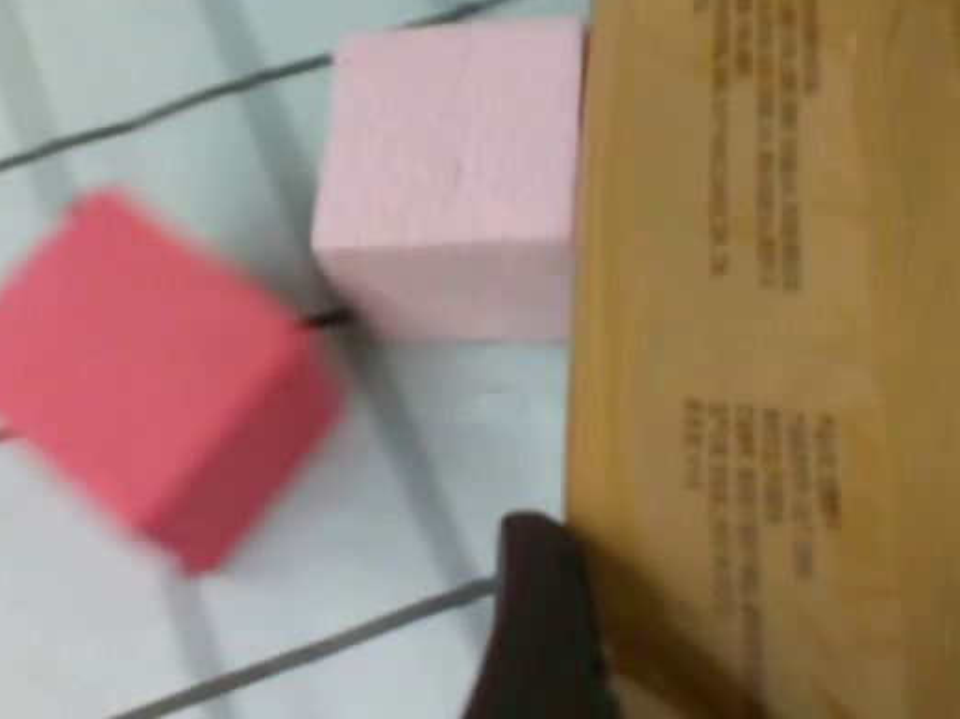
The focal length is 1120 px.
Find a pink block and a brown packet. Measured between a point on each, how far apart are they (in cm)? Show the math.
Pink block: pixel (444, 211), depth ≈ 15.3 cm
Brown packet: pixel (764, 400), depth ≈ 12.6 cm
Difference in the image plane ≈ 4.1 cm
Depth difference = 15.3 - 12.6 = 2.7 cm
Distance = sqrt(difference in the image plane^2 + depth difference^2) = sqrt(4.1^2 + 2.7^2) = 4.9 cm
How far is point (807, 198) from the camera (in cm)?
13.8
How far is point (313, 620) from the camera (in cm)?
16.6
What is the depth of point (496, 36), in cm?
16.4
